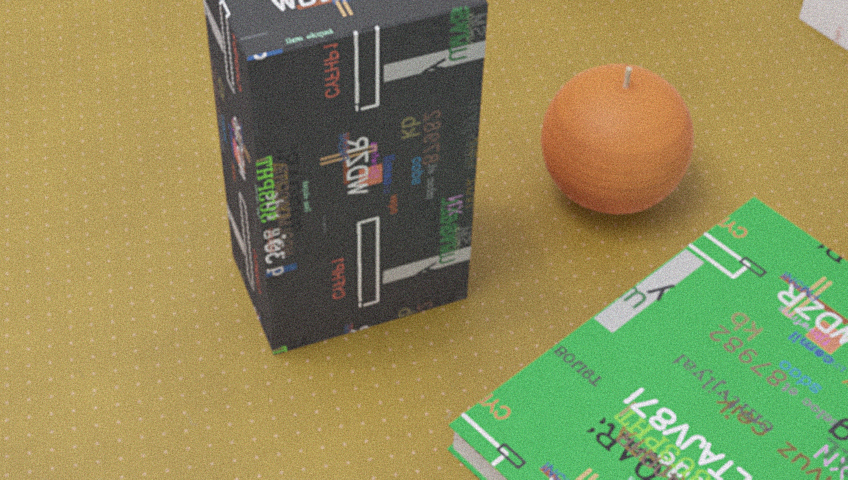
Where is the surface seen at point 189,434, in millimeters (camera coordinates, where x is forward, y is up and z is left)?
(562, -77, 93)

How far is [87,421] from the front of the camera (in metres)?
0.565

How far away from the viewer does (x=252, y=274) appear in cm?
58.4

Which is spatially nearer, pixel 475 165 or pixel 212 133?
pixel 475 165

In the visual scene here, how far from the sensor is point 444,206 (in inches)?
22.13

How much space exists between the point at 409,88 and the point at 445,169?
4.9 cm

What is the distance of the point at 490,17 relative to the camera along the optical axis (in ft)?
2.430

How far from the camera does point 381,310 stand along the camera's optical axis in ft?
1.950

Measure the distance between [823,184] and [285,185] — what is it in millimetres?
278

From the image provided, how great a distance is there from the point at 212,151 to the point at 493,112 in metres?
0.137

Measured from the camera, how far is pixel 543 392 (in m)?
0.559

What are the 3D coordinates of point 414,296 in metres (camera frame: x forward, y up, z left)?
(0.596, -0.024, 0.004)

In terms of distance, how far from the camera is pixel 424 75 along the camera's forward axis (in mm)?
506

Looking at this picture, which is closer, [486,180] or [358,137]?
[358,137]

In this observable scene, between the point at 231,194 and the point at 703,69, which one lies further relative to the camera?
the point at 703,69

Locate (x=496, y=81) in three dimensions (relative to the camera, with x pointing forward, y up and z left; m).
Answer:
(0.707, 0.079, -0.036)

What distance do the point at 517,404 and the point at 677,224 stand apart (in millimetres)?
139

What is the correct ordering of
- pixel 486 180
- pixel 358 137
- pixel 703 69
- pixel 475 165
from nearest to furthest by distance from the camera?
pixel 358 137 < pixel 475 165 < pixel 486 180 < pixel 703 69

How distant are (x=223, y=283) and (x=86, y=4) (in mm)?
209

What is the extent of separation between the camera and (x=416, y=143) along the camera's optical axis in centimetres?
53.0

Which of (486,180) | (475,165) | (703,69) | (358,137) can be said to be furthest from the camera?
(703,69)

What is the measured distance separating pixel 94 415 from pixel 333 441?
0.096 meters

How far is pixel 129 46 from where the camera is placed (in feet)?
2.357
